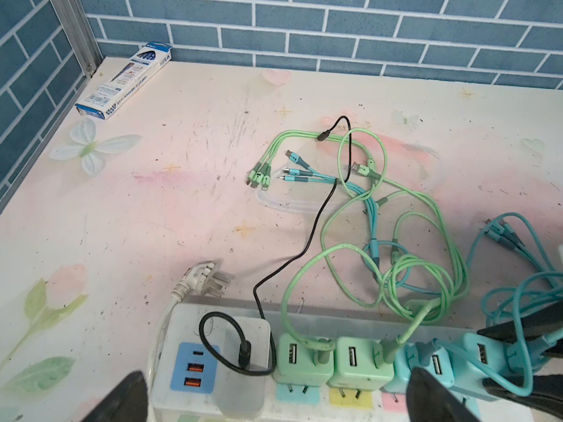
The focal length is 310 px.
Prompt: Find the offset of the power strip at (360, 417) from the fingertip point, expressed in the gripper frame.
Response: Right 6.3 cm, down 13.5 cm, forward 6.9 cm.

